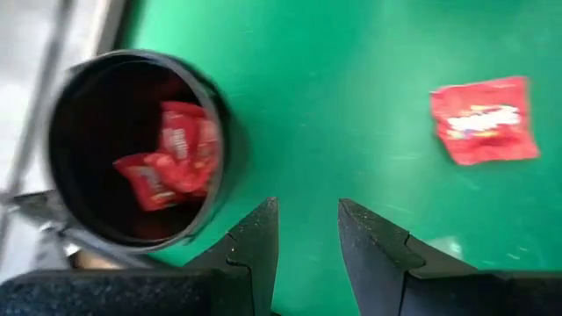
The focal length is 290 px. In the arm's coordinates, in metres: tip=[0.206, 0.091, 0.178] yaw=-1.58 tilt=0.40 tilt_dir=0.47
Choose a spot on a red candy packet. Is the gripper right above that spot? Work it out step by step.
Red candy packet: at (479, 110)
Going straight down, the gripper lands at: (329, 180)
Error right in the picture: about 0.133 m
Error up in the picture: about 0.065 m
Picture right, in the arm's axes = (cos(yaw), sin(yaw)) = (cos(-1.58), sin(-1.58)) = (-0.009, -1.000)
Picture up, in the arm's axes = (-sin(yaw), cos(yaw)) = (1.000, -0.009)
Move = error right * picture right + error up * picture up = 0.133 * (-0.009, -1.000) + 0.065 * (1.000, -0.009) = (0.064, -0.134) m
Target = tip + move = (0.206, 0.091) + (0.064, -0.134) = (0.270, -0.043) m
Length of the move = sqrt(0.064^2 + (-0.134)^2) = 0.148 m
Lined up (within 0.02 m)? 0.148 >= 0.02, so no
